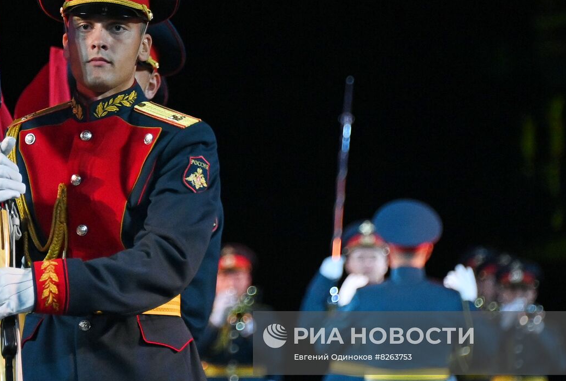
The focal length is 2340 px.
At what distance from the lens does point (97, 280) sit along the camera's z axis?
4427 mm

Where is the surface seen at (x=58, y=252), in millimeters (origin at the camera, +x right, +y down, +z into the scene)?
(-465, 129, 4855)

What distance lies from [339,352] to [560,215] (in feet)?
48.3

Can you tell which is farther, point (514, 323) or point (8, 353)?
point (514, 323)

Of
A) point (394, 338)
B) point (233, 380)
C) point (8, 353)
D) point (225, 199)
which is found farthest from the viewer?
point (225, 199)

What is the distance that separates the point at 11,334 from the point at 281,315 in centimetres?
1509

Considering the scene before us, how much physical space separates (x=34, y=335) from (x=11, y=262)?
27 cm

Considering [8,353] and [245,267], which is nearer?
[8,353]

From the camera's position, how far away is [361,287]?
11.9 metres

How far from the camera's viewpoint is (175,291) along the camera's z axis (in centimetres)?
464

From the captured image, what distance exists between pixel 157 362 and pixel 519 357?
14111mm

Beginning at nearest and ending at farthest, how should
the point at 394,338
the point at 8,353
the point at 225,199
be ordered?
the point at 8,353 → the point at 394,338 → the point at 225,199

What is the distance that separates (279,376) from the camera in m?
20.4

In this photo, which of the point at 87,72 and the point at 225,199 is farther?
the point at 225,199

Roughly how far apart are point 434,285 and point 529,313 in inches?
293

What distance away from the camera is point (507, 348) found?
61.7ft

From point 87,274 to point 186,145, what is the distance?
63 centimetres

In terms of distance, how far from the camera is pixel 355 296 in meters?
11.8

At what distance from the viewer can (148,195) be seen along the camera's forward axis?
4.90m

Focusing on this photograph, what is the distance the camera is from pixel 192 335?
5.09 metres

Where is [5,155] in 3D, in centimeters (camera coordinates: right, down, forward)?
(-56, -7, 473)

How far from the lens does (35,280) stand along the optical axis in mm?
4371

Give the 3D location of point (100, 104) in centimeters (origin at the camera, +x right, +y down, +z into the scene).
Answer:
(-40, -19, 512)
